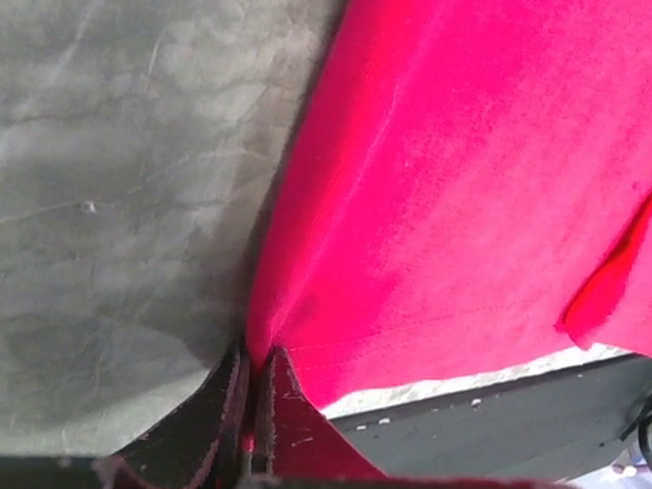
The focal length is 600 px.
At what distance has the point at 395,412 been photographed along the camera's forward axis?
0.220 metres

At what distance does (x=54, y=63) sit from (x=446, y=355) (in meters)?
0.147

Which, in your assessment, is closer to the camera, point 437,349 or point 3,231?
point 3,231

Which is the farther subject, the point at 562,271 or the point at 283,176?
the point at 562,271

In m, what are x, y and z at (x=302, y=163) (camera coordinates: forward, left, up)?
(0.120, 0.005, 0.016)

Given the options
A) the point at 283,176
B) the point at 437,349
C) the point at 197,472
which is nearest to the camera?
the point at 197,472

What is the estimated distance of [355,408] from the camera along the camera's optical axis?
202 millimetres

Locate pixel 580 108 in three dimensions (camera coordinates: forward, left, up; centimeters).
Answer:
(15.5, -6.2, 3.3)

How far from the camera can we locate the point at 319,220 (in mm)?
123

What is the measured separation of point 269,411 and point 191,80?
0.185 ft

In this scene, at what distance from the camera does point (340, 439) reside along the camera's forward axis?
0.283 feet

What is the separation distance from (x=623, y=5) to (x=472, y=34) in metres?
0.044

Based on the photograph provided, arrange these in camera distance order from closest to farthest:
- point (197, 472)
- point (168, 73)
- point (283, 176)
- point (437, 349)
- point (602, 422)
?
point (197, 472), point (168, 73), point (283, 176), point (437, 349), point (602, 422)

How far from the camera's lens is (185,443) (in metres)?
0.082

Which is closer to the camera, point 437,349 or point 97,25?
point 97,25

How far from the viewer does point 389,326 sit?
16.6 cm

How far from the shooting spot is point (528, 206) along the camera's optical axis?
168 mm

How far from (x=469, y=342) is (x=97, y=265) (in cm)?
12.7

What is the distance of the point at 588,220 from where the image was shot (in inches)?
7.53

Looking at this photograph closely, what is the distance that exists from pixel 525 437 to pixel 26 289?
0.274 meters

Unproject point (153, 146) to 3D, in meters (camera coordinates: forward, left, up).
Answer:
(0.104, 0.030, 0.017)

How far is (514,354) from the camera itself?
22.3 centimetres

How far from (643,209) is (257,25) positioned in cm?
15.9
